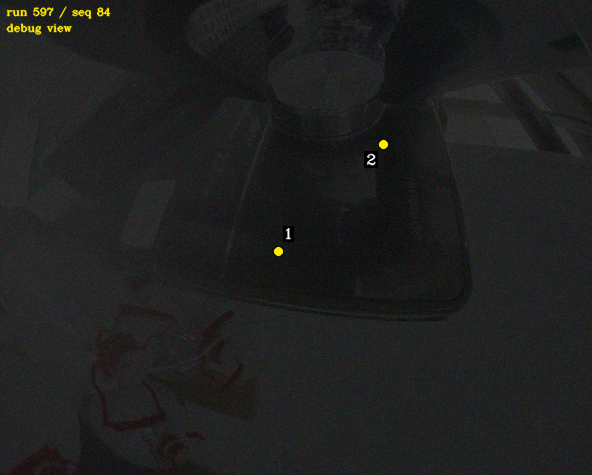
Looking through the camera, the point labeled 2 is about 9.5 cm away.
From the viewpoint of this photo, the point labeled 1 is 9.4 cm away.
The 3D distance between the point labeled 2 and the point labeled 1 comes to 7.8 cm.
